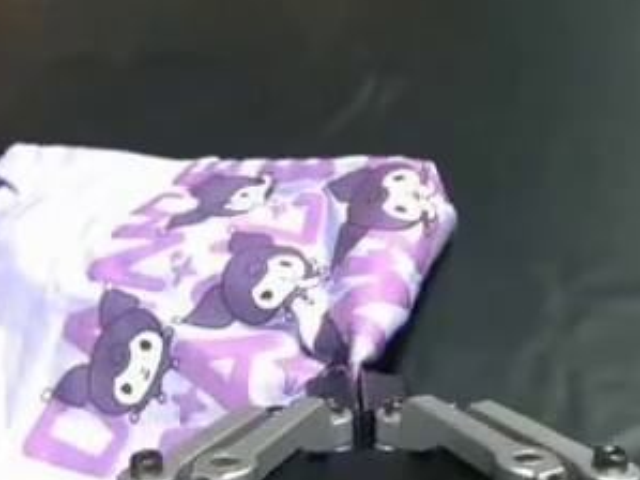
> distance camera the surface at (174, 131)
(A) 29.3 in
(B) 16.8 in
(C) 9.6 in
B
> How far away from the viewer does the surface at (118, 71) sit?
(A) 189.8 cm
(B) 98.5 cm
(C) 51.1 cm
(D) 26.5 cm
C
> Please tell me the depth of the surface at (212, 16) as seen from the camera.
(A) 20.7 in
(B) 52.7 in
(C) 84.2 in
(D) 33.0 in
A
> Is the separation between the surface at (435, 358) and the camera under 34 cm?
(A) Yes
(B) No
A
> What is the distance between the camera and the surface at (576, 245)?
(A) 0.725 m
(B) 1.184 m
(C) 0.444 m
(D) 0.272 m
D
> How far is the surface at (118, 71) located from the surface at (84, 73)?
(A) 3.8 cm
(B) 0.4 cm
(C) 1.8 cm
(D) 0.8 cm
A
